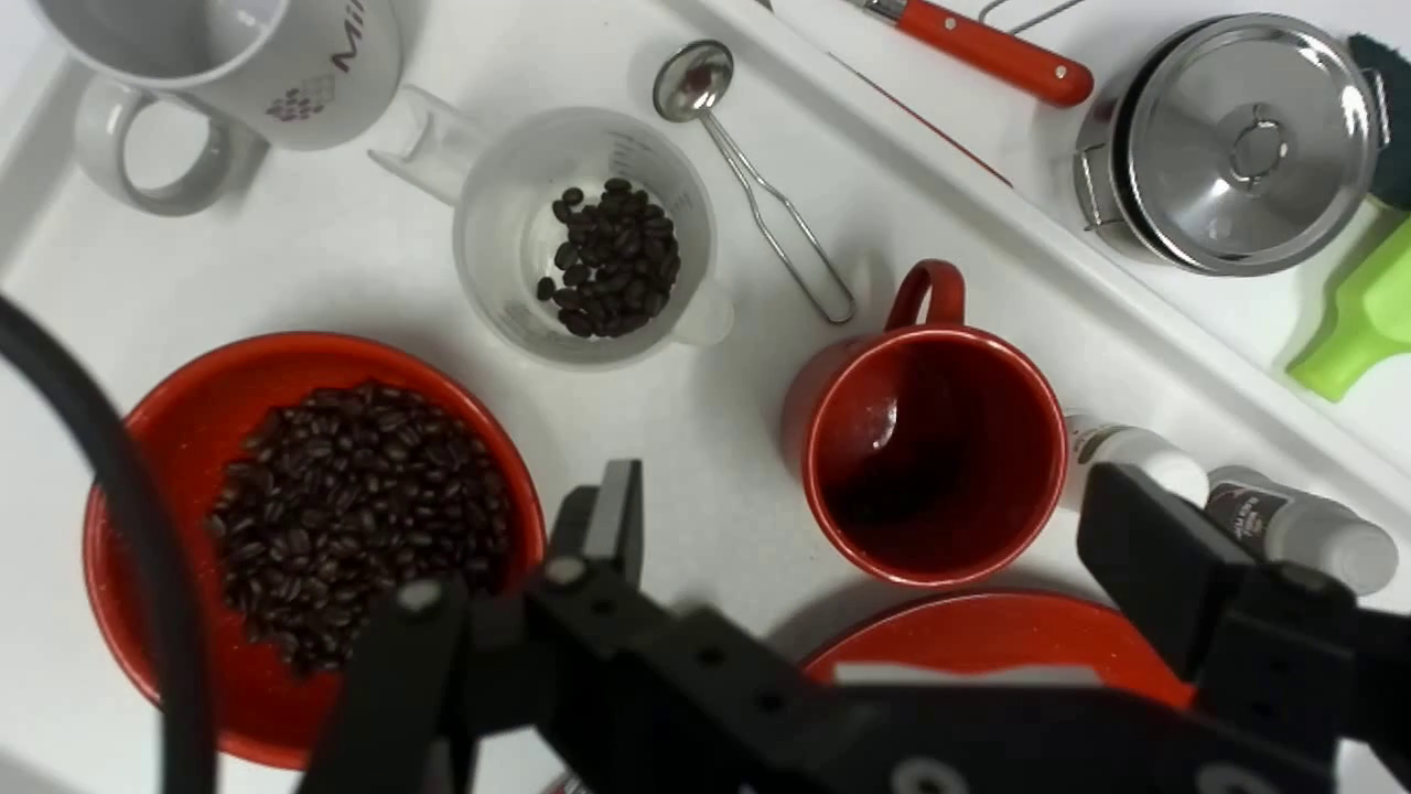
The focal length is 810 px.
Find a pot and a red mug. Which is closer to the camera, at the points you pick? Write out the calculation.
Pot: pixel (1231, 136), depth ≈ 31.3 cm
Red mug: pixel (923, 415), depth ≈ 34.5 cm
Compare the depths: 31.3 < 34.5
Closer: pot
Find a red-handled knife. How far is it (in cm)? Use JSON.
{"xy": [1036, 70], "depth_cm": 32.7}
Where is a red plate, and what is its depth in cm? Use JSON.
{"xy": [982, 632], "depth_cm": 35.9}
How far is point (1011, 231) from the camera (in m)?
0.326
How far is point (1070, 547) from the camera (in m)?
0.371
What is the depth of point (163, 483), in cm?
30.5
